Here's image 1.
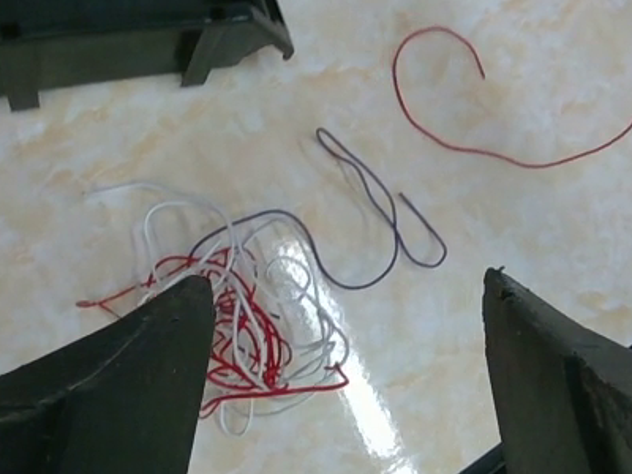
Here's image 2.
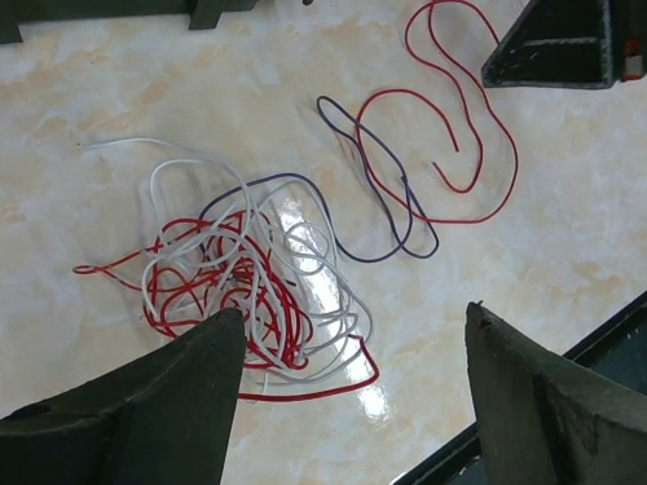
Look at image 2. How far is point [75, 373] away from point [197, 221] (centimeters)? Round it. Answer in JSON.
{"answer_cm": 9}
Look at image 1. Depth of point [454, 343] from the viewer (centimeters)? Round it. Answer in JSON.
{"answer_cm": 39}
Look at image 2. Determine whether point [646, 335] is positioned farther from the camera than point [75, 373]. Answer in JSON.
{"answer": true}
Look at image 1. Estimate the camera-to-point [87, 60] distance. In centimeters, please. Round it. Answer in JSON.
{"answer_cm": 30}
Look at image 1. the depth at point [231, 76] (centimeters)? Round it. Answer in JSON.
{"answer_cm": 37}
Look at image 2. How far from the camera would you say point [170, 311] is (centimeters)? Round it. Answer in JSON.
{"answer_cm": 25}
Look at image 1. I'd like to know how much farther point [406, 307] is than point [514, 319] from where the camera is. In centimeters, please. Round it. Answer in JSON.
{"answer_cm": 26}
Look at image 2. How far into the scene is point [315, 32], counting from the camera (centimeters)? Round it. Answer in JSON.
{"answer_cm": 30}
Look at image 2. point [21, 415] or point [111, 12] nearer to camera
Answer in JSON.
{"answer": "point [21, 415]"}
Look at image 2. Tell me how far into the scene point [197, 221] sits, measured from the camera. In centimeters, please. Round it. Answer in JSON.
{"answer_cm": 26}
